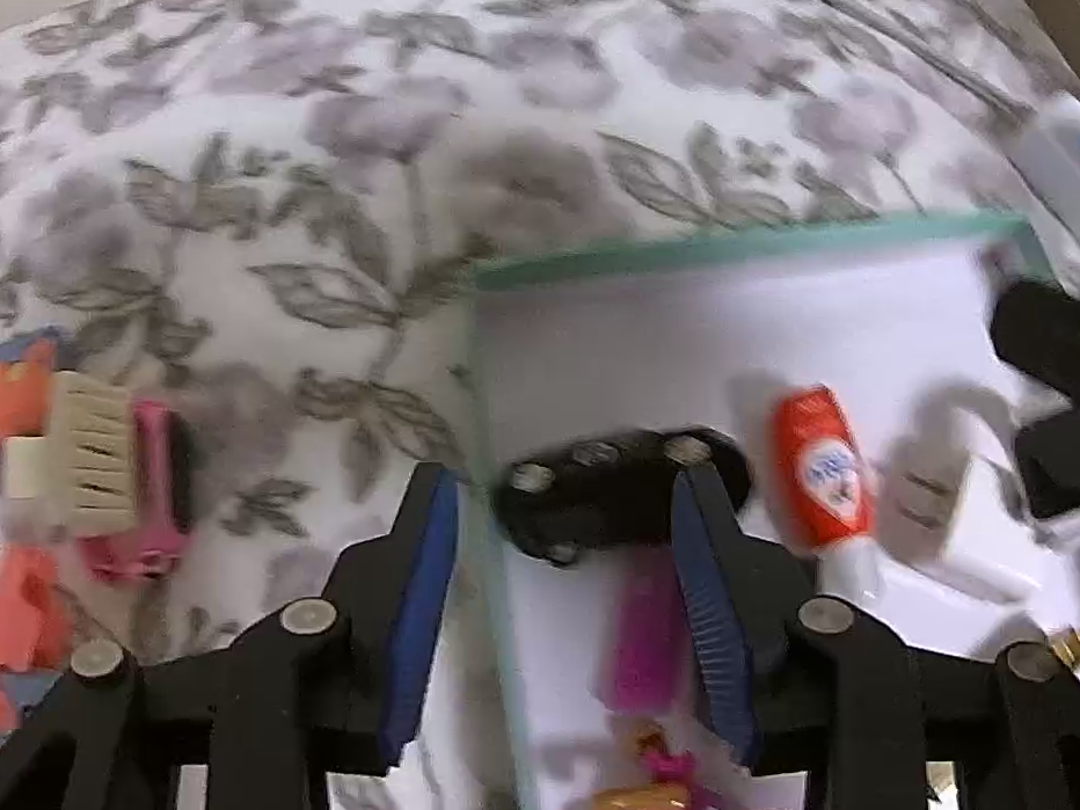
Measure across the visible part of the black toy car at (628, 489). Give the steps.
Actual size ≈ 7.3 cm
Endpoints: (498, 518), (748, 464)
Apparent size = √((748 - 498)² + (518 - 464)²) = 256 px
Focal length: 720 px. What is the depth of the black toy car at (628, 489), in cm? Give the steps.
Distance from the camera = focal length · actual size / apparent size = 720 · 7.3 / 256 = 20.5 cm
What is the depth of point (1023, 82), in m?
0.335
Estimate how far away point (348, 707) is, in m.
0.068
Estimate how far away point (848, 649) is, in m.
0.070
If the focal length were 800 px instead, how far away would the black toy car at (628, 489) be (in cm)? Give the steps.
Distance from the camera = focal length · actual size / apparent size = 800 · 7.3 / 256 = 22.8 cm
